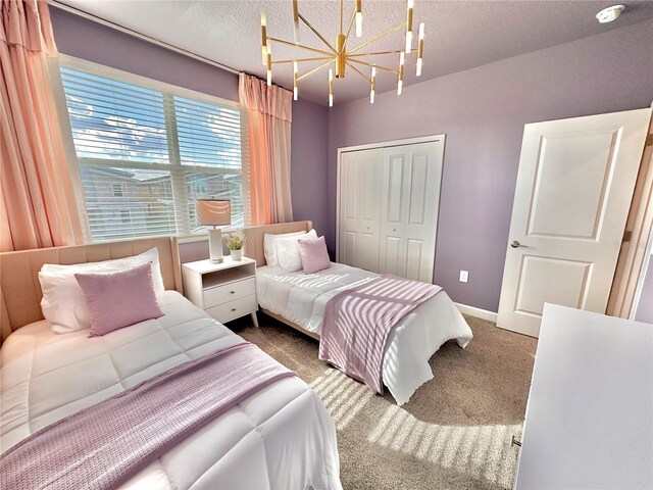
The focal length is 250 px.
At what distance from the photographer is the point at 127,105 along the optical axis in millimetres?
2102

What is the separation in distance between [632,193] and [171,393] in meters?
3.26

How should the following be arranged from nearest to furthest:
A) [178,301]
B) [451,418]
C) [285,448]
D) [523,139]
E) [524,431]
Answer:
[524,431], [285,448], [451,418], [178,301], [523,139]

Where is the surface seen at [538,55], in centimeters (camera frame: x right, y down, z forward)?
(186, -166, 222)

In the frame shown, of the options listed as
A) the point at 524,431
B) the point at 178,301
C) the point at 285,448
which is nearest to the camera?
the point at 524,431

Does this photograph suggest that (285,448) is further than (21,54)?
No

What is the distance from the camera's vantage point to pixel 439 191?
9.58 ft

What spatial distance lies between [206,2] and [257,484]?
8.47 ft

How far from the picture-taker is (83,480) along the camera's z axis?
0.70 metres

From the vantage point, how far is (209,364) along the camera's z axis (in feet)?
3.86

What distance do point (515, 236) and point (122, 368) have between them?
3126 mm

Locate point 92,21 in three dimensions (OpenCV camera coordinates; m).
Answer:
(-1.74, -1.66, 1.88)

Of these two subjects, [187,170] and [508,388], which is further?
[187,170]

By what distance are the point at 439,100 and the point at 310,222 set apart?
6.77ft

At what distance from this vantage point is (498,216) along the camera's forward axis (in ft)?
8.54

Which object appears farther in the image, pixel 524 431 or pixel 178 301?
pixel 178 301

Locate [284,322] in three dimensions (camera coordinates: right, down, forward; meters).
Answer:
(-0.42, 0.76, 2.49)

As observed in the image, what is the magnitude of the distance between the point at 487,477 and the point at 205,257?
9.10ft

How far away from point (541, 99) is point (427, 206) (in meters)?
1.35

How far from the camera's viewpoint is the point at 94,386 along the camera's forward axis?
1081 millimetres

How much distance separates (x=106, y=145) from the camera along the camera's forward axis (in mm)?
2041

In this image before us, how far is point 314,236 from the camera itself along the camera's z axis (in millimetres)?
3105

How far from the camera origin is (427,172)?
298 centimetres
